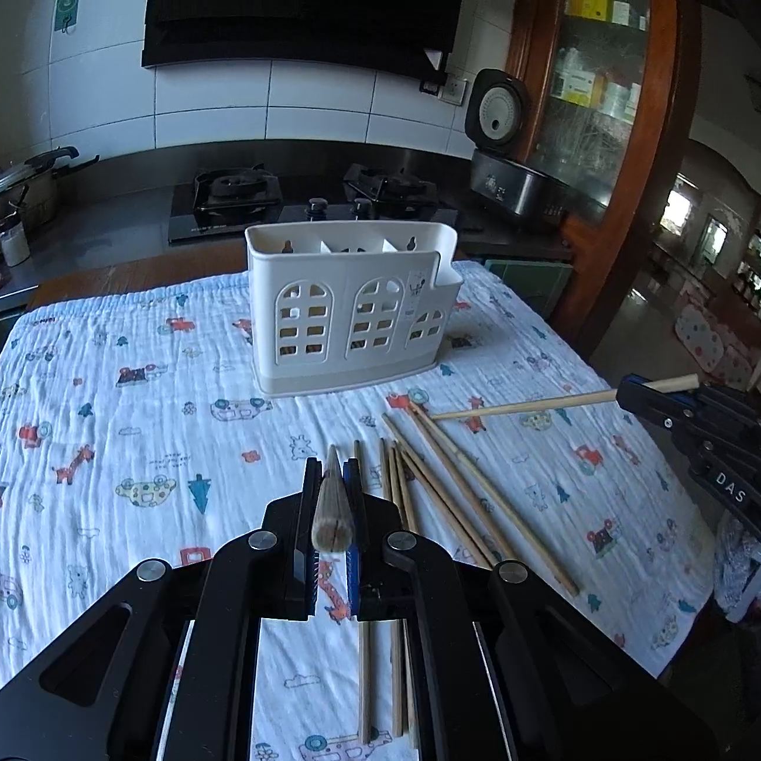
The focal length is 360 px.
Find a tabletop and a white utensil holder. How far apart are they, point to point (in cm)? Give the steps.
Tabletop: at (107, 422), depth: about 28.3 cm
White utensil holder: at (351, 305), depth: about 27.8 cm
Offset in the image plane: about 24.2 cm
Depth offset = 28.3 - 27.8 = 0.5 cm
Total distance = sqrt(offset in the image plane^2 + depth offset^2) = sqrt(24.2^2 + 0.5^2) = 24.2 cm
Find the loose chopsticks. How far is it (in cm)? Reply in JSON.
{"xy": [453, 498], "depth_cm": 26.7}
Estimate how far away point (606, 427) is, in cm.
34.1
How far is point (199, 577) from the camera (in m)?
0.07
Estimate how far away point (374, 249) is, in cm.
31.8
